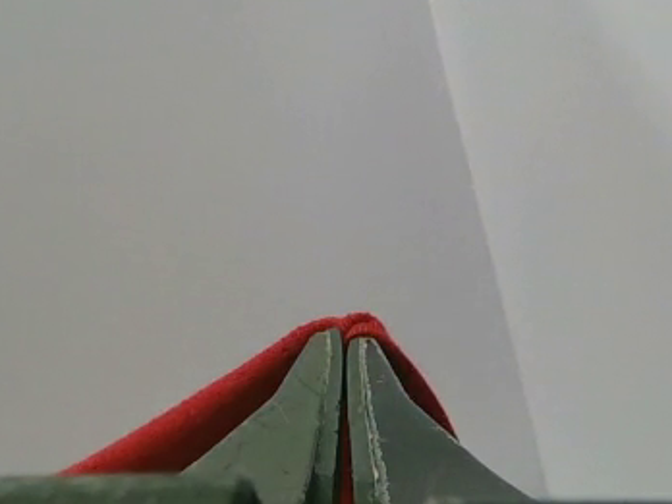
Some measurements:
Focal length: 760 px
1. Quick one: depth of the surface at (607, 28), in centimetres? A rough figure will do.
45 centimeters
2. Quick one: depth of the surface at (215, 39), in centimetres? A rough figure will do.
74 centimeters
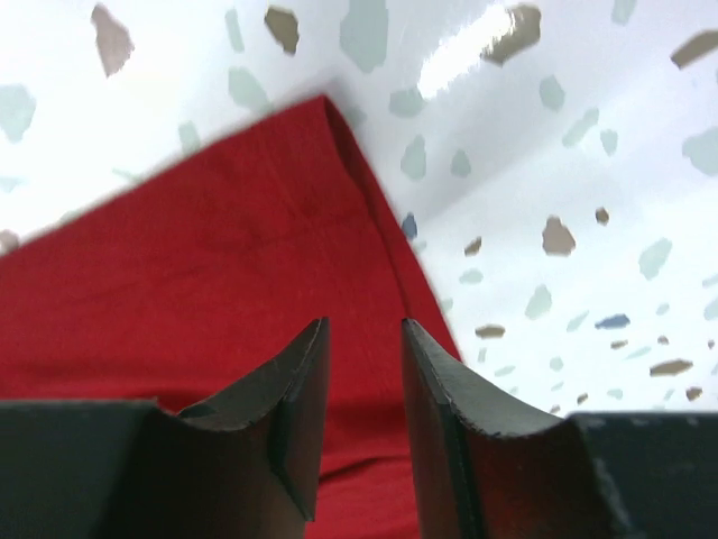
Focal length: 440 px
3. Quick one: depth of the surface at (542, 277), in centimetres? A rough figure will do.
19 centimeters
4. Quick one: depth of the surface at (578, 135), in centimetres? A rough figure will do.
15 centimeters
